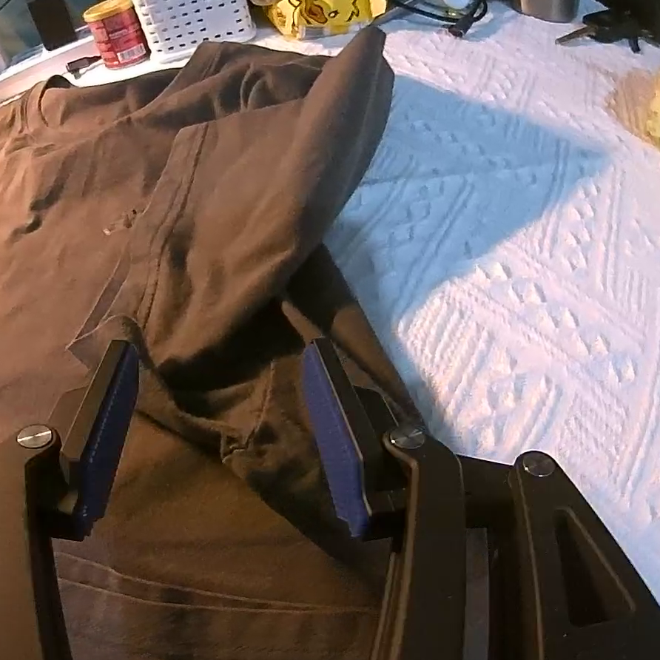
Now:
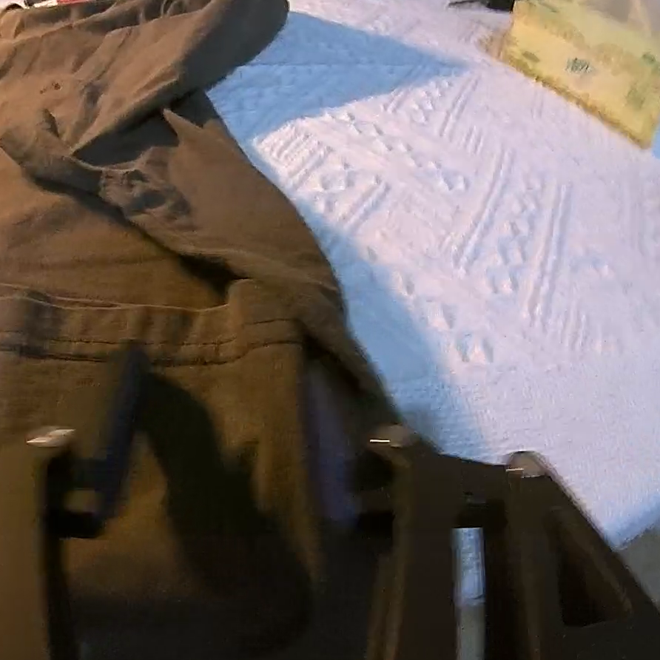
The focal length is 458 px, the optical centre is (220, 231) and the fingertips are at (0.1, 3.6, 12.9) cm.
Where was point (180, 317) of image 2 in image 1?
[342, 621]
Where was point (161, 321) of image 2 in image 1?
[323, 628]
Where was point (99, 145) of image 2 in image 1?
[204, 362]
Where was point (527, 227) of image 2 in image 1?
out of view
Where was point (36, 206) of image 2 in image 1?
[141, 459]
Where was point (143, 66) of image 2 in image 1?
[236, 205]
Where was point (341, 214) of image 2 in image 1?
[511, 446]
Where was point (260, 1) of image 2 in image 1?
[373, 97]
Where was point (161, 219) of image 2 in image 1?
[303, 495]
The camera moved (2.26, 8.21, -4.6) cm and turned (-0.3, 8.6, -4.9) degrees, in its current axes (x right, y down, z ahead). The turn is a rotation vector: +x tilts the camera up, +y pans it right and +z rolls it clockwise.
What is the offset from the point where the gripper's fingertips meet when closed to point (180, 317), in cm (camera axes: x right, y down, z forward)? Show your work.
In image 1: (342, 621)
Lens distortion: too large to triangulate
Depth ≈ 13.7 cm
Right of the camera = (x - centre x) × depth / focal length = (180 - 220) × 13.7 / 458 = -1.2 cm
Down from the camera = (y - centre y) × depth / focal length = (317 - 231) × 13.7 / 458 = 2.6 cm
From the fingertips = (right, down, depth) - fingertips = (-1.2, 2.6, 13.7) - (0.1, 3.6, 12.9) = (-1.3, -1.0, 0.8) cm
Between the fingers? maybe
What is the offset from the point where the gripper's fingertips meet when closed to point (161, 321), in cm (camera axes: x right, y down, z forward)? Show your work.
In image 1: (323, 628)
Lens distortion: too large to triangulate
Depth ≈ 13.6 cm
Right of the camera = (x - centre x) × depth / focal length = (161 - 220) × 13.6 / 458 = -1.8 cm
Down from the camera = (y - centre y) × depth / focal length = (321 - 231) × 13.6 / 458 = 2.7 cm
From the fingertips = (right, down, depth) - fingertips = (-1.8, 2.7, 13.6) - (0.1, 3.6, 12.9) = (-1.9, -0.9, 0.7) cm
Between the fingers? maybe
